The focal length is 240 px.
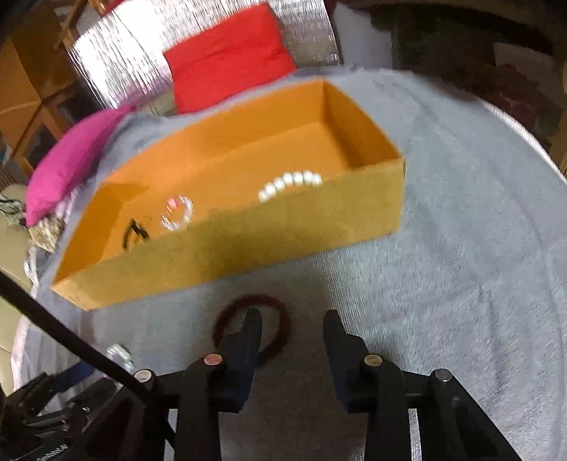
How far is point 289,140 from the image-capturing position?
0.274 metres

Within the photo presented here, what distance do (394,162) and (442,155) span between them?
0.436 ft

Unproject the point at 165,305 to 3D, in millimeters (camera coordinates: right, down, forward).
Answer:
(-101, 62, 178)

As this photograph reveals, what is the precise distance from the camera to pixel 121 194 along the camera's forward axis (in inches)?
12.93

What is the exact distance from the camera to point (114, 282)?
0.554 ft

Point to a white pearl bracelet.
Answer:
(289, 181)

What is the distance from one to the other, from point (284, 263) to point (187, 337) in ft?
0.301

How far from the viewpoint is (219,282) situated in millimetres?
174

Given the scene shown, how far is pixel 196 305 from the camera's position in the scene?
167 mm

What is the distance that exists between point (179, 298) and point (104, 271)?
7.2 cm

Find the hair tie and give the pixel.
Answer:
(274, 309)

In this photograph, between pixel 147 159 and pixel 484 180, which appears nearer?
pixel 484 180

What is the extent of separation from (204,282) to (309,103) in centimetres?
23.6

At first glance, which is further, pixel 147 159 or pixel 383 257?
pixel 147 159

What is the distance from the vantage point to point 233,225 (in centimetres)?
13.3

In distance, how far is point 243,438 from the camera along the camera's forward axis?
0.098 m

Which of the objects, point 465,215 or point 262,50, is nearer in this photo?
point 465,215

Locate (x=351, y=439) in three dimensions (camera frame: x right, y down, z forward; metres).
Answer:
(0.035, 0.108, 0.084)

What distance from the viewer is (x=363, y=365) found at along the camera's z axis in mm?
68
